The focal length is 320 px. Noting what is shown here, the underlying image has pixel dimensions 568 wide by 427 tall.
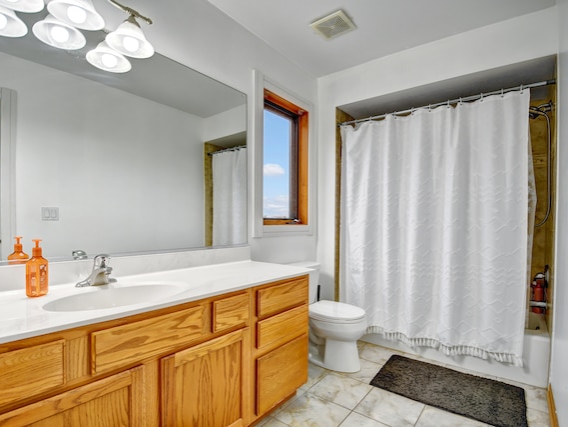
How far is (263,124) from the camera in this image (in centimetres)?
233

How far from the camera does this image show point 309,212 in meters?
2.80

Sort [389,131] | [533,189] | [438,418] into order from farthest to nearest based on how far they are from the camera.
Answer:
[389,131] > [533,189] > [438,418]

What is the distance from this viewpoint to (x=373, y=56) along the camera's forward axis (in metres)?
2.51

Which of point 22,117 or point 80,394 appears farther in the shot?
point 22,117

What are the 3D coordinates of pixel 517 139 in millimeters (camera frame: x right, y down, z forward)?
(1537, -486, 2020)

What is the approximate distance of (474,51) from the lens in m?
2.13

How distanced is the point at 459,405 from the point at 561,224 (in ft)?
3.79

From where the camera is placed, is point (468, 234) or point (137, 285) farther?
point (468, 234)

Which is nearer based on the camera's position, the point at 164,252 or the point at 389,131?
the point at 164,252

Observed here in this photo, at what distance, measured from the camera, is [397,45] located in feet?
7.70

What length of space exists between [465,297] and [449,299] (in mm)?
107

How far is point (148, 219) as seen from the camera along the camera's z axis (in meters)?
1.71

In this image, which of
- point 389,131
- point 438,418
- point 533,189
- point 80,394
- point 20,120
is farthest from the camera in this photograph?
point 389,131

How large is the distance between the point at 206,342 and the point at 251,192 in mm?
1149

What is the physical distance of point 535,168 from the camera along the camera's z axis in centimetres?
243

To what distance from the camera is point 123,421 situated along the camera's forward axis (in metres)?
1.05

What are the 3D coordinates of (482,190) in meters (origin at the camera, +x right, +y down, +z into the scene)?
(1.38, -0.16, 2.14)

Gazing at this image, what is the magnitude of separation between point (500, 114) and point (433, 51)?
2.19 feet

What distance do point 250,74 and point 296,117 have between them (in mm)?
697

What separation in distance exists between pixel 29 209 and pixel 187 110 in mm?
926

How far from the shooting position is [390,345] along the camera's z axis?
8.40ft

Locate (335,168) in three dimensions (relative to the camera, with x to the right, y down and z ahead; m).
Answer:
(0.47, -0.41, 2.84)
